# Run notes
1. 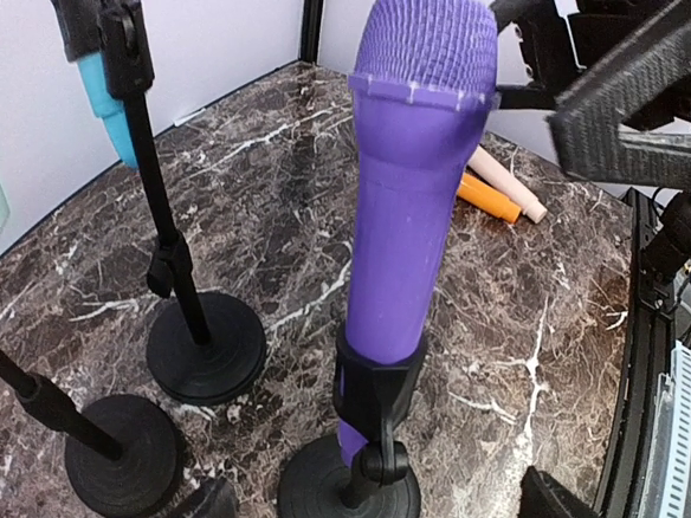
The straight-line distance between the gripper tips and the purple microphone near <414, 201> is 3 inches.
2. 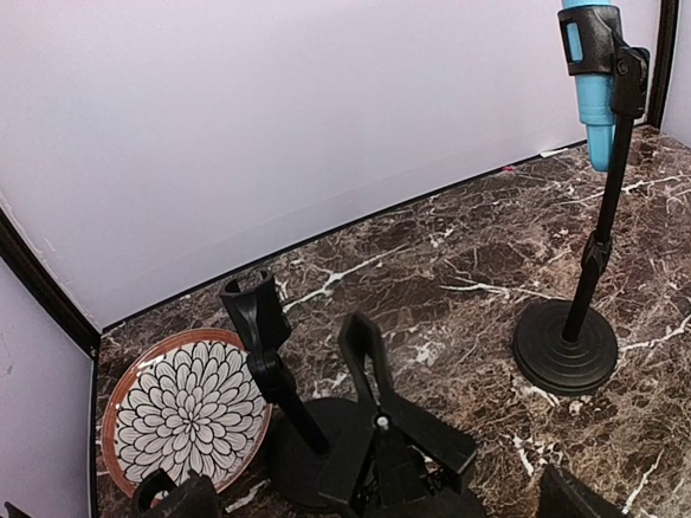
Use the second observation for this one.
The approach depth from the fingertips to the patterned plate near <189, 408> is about 9 inches.
